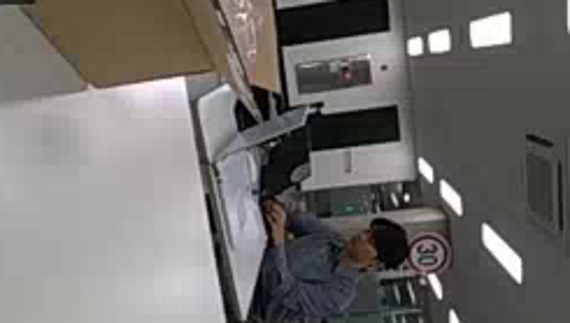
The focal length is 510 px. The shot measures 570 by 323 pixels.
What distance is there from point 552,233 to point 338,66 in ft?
18.991

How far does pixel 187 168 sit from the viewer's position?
68.1cm

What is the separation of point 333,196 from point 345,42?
292.9cm

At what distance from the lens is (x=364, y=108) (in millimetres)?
9416

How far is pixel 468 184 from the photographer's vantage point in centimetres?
649.7

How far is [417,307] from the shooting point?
10.521 metres

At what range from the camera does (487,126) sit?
5513mm

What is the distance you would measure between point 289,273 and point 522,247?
374.0 centimetres

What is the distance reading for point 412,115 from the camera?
368.67 inches

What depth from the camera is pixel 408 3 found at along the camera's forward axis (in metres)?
8.932

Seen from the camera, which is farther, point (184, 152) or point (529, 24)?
point (529, 24)

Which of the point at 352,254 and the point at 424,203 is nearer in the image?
the point at 352,254

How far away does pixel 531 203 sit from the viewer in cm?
454.0

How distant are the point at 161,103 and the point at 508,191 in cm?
510.4

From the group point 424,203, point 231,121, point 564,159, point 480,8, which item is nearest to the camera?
point 231,121

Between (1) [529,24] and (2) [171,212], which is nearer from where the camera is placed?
(2) [171,212]

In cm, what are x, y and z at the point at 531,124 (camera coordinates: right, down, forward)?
(210.2, -31.5, 434.0)

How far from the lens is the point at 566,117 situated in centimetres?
370.2

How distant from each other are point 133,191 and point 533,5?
4258mm

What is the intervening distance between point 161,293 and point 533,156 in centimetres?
441.7

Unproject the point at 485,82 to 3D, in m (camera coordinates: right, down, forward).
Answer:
(2.111, -0.834, 5.392)

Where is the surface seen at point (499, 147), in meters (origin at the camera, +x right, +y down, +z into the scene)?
(2.189, -0.139, 5.201)

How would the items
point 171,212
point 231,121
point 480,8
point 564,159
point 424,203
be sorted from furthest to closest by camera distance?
point 424,203
point 480,8
point 564,159
point 231,121
point 171,212
